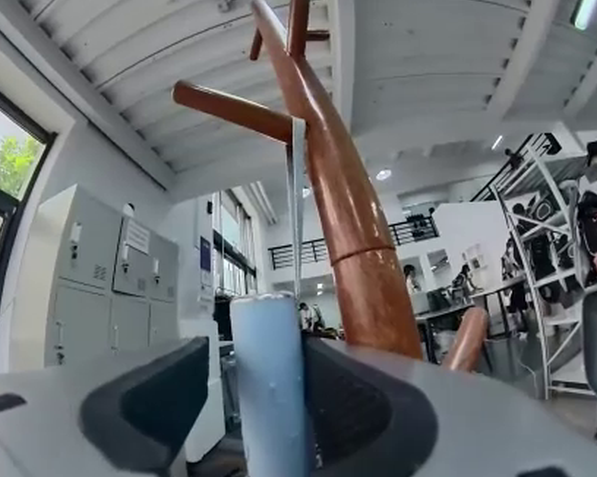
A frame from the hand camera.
**Question:** does the wooden coat stand at (343,193) sit further than 6 cm away from the lens
**Answer:** yep

**Question:** Of the point at (145,269) and the umbrella at (269,395), which sits deeper in the scene?
**Answer:** the point at (145,269)

**Question:** what is distance of the point at (359,275) to the camera
Roughly is fine.
**Answer:** 9 cm

**Question:** Does the point at (258,403) appear closer to the camera than the point at (54,313) in this picture?
**Answer:** yep

**Question:** distance camera the point at (432,132)
Roughly is fine.
**Answer:** 210 cm

